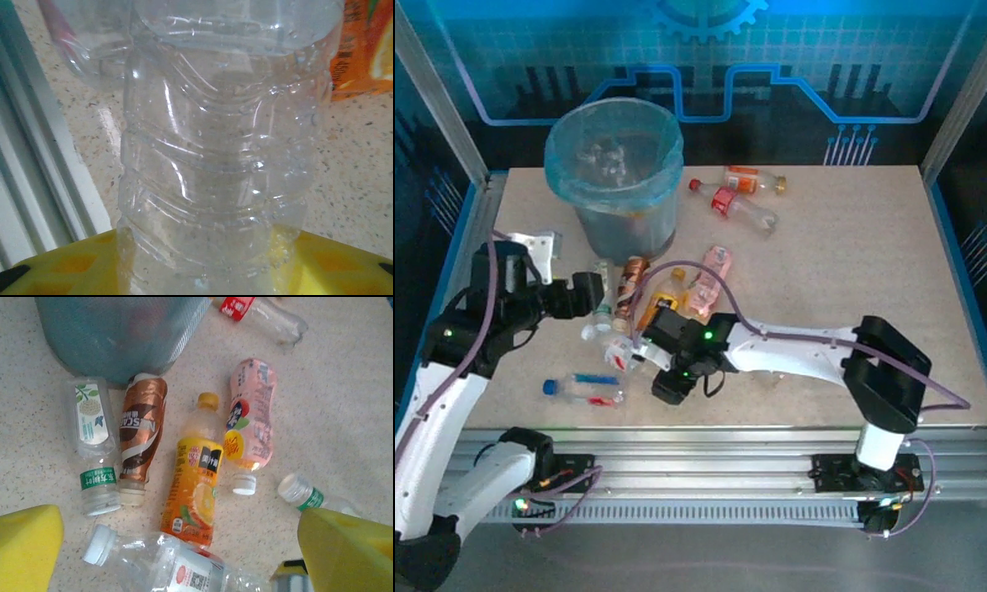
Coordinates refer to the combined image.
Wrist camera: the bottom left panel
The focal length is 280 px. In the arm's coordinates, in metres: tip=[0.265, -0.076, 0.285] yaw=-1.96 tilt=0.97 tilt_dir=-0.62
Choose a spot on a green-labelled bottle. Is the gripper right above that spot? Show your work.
Green-labelled bottle: pixel (93, 440)
Where the gripper would land: (115, 543)
Error right in the image ~ -0.031 m
Error up in the image ~ 0.106 m
Image right, in the arm's axes = (cos(yaw), sin(yaw)) = (cos(-1.96), sin(-1.96)) = (-0.379, -0.925)
Image up, in the arm's axes = (-sin(yaw), cos(yaw)) = (0.925, -0.379)
Move = error right * image right + error up * image up = -0.031 * (-0.379, -0.925) + 0.106 * (0.925, -0.379) = (0.110, -0.011) m
New position = tip + move = (0.265, -0.076) + (0.110, -0.011) = (0.375, -0.087) m
Distance to move = sqrt(0.110**2 + (-0.011)**2) = 0.111 m
Lined up (within 0.02 m)? 0.111 >= 0.02, so no
